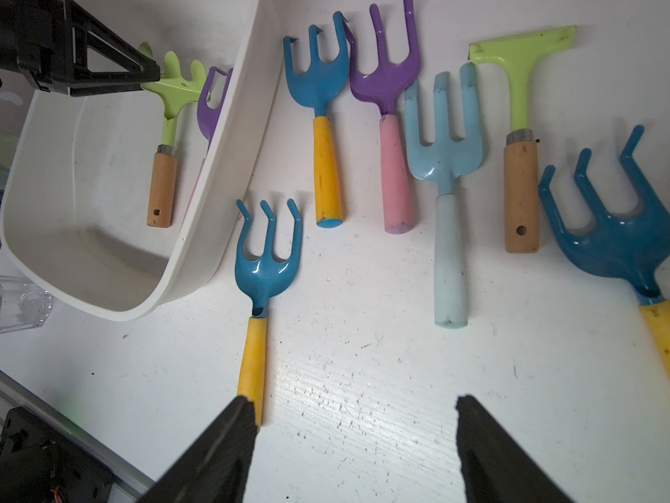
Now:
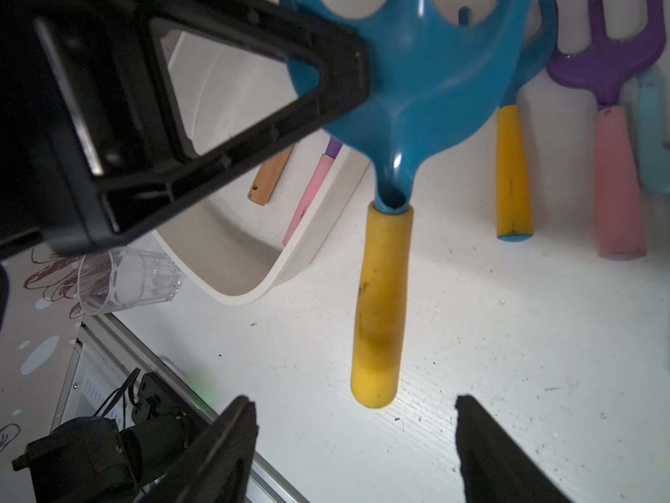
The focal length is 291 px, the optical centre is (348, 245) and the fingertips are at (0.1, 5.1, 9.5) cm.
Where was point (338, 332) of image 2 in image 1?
[202, 329]
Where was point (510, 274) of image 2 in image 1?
[333, 256]
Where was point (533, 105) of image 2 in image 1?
[344, 116]
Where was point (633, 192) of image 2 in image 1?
[403, 179]
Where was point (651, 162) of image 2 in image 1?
[413, 156]
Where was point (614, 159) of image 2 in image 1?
[387, 155]
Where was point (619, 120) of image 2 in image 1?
[392, 125]
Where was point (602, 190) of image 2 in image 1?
[383, 179]
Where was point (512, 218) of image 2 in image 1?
[322, 207]
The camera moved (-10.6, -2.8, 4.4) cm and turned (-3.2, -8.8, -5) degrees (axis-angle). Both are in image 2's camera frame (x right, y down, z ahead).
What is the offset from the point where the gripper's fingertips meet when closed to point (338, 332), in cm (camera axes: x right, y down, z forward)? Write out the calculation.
In image 1: (202, 329)
Lens distortion: small
With the camera's turn undone = (202, 329) rotated by (3.2, 8.8, 5) degrees = (250, 297)
Parallax in x = 250 - 338 = -88 px
Pixels from centre = 250 - 348 = -98 px
Depth = (focal length * move right - pixels from centre * move ahead) / parallax = (291 * (-10.6) - (-98) * 4.4) / (-88) = (-3084.6 - (-431.2)) / (-88) = -2653.4 / (-88) = 30.2 cm
Right of the camera: about -1.0 cm
Down from the camera: about 8.4 cm
From the fingertips = (right, down, depth) - fingertips = (-1.0, 8.4, 30.2) - (0.1, 5.1, 9.5) = (-1.1, 3.3, 20.7) cm
Would the fingertips close on that exact spot? no
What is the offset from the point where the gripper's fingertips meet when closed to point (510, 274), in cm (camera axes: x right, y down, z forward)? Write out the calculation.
In image 1: (333, 256)
Lens distortion: small
With the camera's turn undone = (333, 256) rotated by (3.2, 8.8, 5) degrees = (378, 240)
Parallax in x = 378 - 510 = -132 px
Pixels from centre = 378 - 348 = 30 px
Depth = (focal length * move right - pixels from centre * move ahead) / parallax = (291 * (-10.6) - 30 * 4.4) / (-132) = (-3084.6 - 132) / (-132) = -3216.6 / (-132) = 24.4 cm
Right of the camera = (x - centre x) * depth / focal length = (510 - 348) * 24.4 / 291 = 13.6 cm
Down from the camera = (y - centre y) * depth / focal length = (274 - 245) * 24.4 / 291 = 2.4 cm
From the fingertips = (right, down, depth) - fingertips = (13.6, 2.4, 24.4) - (0.1, 5.1, 9.5) = (13.5, -2.7, 14.9) cm
Would the fingertips close on that exact spot? no
